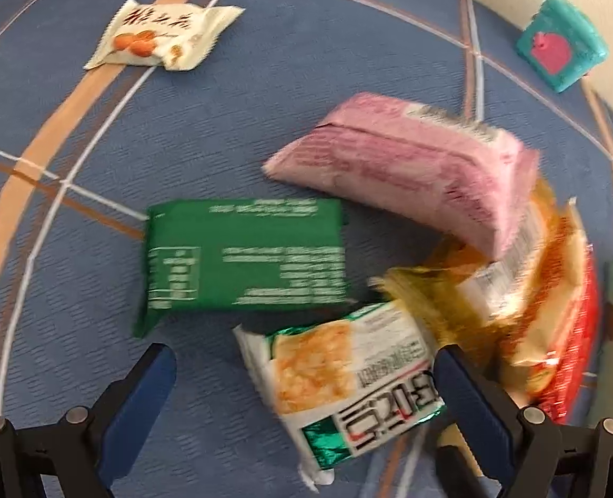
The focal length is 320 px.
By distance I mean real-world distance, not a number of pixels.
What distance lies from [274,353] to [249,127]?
0.107m

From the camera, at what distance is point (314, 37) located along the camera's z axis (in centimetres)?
17.7

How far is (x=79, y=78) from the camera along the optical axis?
0.472ft

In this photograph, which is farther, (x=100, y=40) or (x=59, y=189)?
(x=100, y=40)

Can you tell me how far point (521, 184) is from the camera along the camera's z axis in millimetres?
104

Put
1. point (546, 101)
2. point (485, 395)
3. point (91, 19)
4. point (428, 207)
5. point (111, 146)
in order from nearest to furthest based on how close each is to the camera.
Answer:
point (485, 395) < point (428, 207) < point (111, 146) < point (91, 19) < point (546, 101)

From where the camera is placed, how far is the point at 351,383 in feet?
0.335

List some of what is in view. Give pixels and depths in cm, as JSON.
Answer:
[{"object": "pink packet", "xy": [403, 170], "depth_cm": 10.9}, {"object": "cream peanut packet", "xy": [161, 36], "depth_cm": 14.2}, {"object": "green packet", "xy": [241, 264], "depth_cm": 10.7}]

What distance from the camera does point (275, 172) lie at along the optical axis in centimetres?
14.0

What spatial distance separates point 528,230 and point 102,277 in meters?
0.177

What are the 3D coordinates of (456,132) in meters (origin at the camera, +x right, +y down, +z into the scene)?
(0.055, -0.043, 0.105)

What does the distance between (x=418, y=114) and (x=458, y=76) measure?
12.3 centimetres

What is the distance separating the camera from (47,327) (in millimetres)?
108

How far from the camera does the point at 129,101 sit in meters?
0.145

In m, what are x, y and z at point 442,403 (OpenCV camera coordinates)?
(0.052, 0.058, 0.105)

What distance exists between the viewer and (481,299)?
10.4 centimetres

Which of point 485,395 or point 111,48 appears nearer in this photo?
point 485,395

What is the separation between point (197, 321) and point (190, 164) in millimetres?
71
